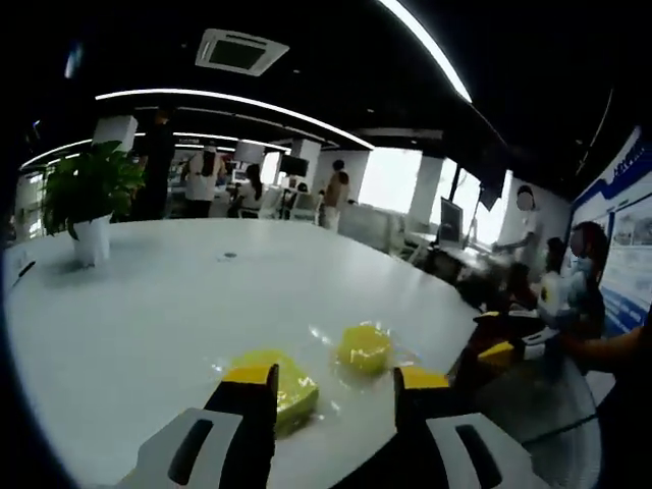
Query: Relative to the camera, is the point at <329, 310> nearer than the point at <388, 225>? (Y/N)
Result: Y
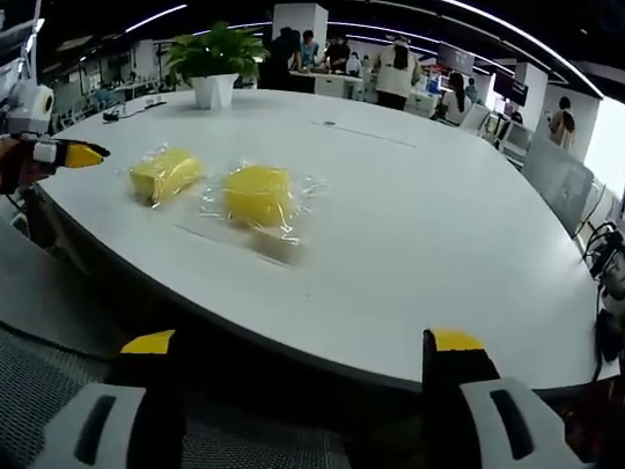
Query: Relative to the camera, is the point at <169, 287> nearer than the point at <248, 176>? (Y/N)
Result: Y
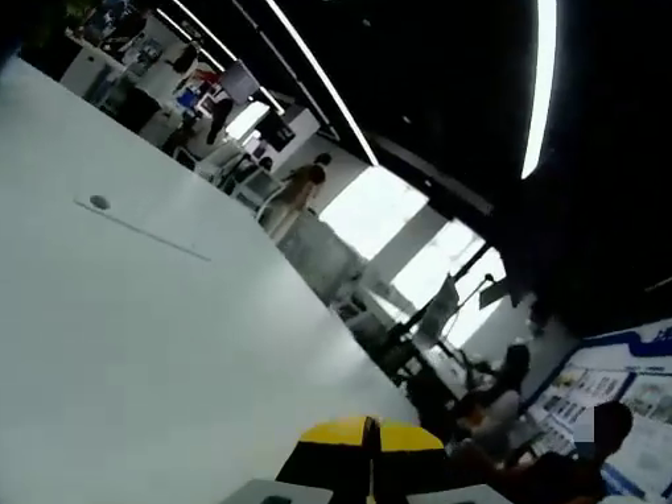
Query: Relative to the camera, is the point at <165, 458> nearer than the point at <604, 375>? (Y/N)
Result: Y
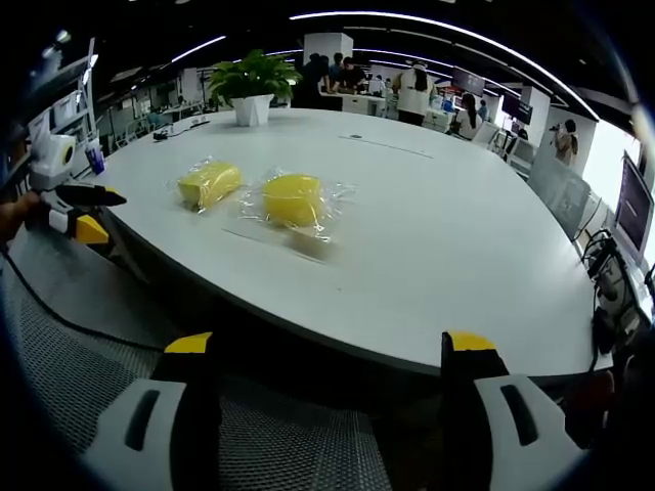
Query: Relative to the camera, is the point at <401, 97> nearer than the point at <440, 121>? (Y/N)
Result: Y
